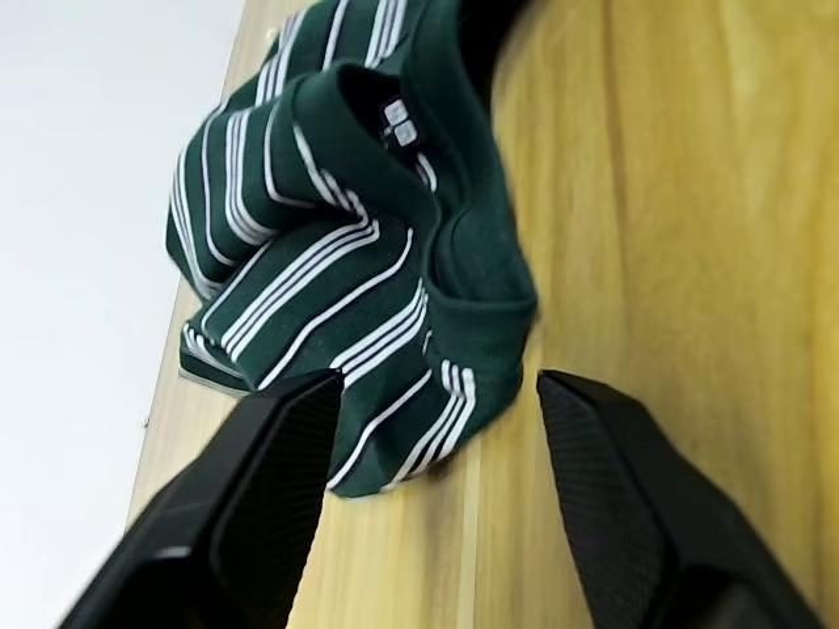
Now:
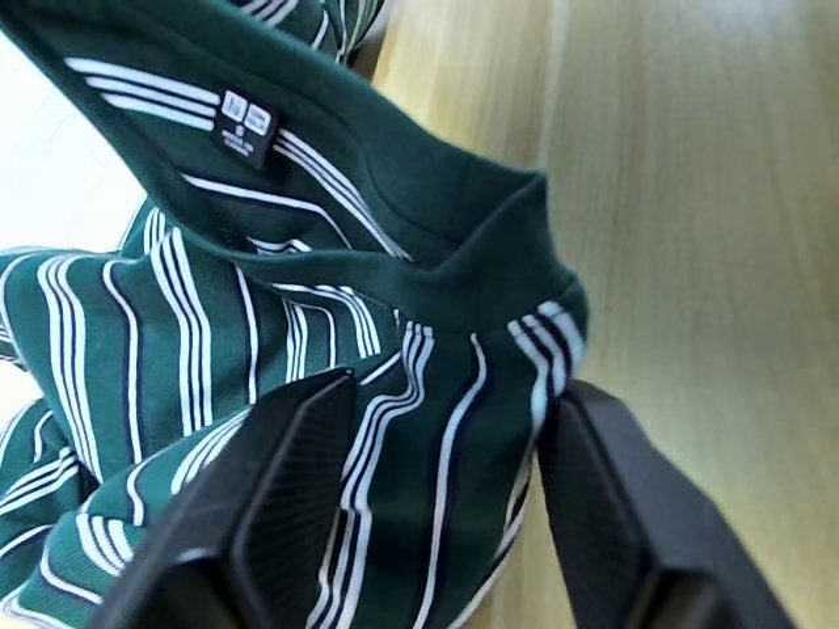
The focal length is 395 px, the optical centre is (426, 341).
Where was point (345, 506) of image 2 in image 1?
moved
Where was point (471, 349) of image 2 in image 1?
moved
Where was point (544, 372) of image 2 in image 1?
moved
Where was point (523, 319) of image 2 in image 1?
moved
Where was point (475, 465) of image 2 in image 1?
moved
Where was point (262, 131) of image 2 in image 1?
moved
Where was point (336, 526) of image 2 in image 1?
moved
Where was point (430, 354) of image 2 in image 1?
moved
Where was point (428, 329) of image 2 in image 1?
moved
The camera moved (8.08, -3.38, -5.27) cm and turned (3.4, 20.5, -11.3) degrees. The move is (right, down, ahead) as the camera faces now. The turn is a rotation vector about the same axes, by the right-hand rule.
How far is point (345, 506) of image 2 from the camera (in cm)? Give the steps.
Same point in image 1: it moved, so can't triangulate
Depth ≈ 9.1 cm
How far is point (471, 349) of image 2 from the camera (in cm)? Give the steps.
Same point in image 1: it moved, so can't triangulate
Depth ≈ 9.2 cm
